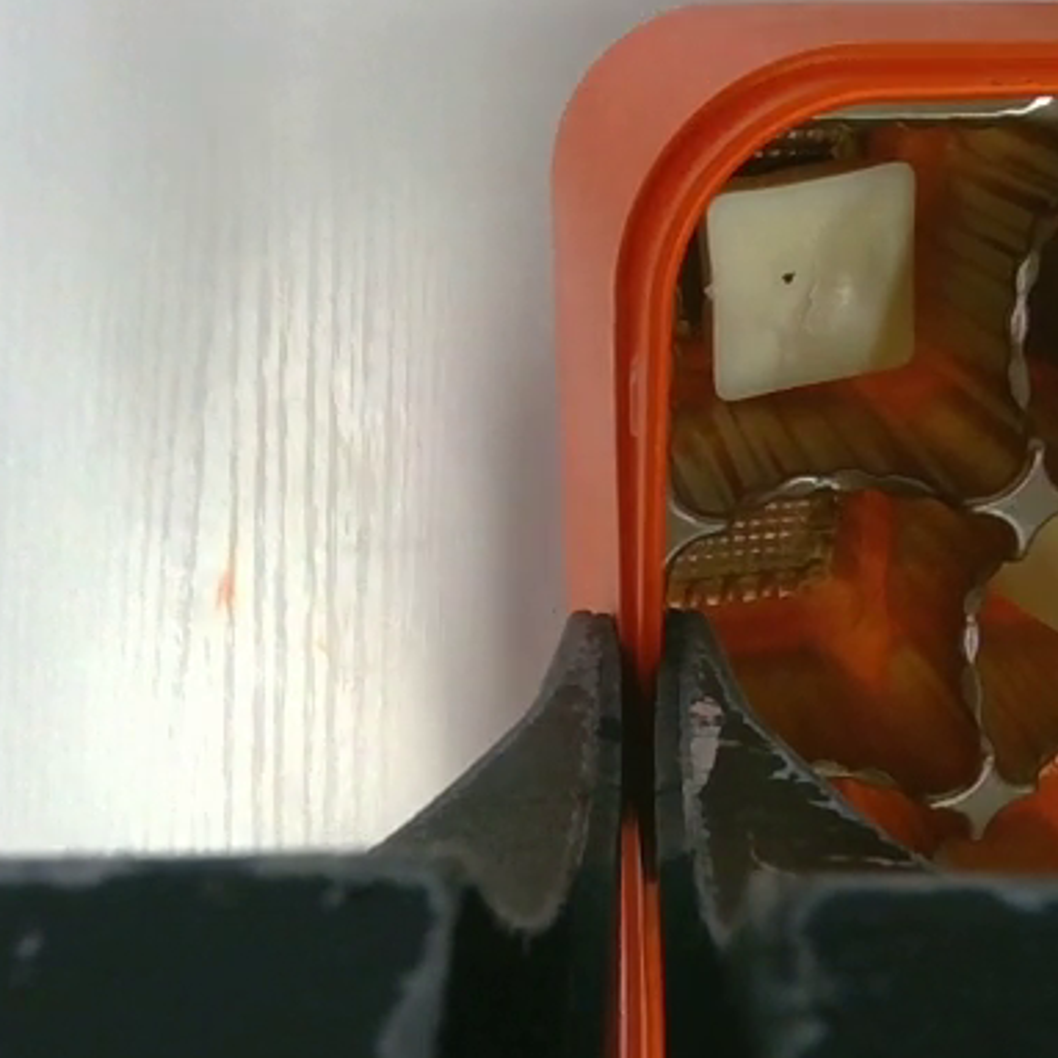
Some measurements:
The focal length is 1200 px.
What's the cream-white chocolate at column 810, row 233's width (cm)?

2.8 cm

What's the camera's distance to the cream-white chocolate at column 810, row 233 (cm)?

15.7 cm

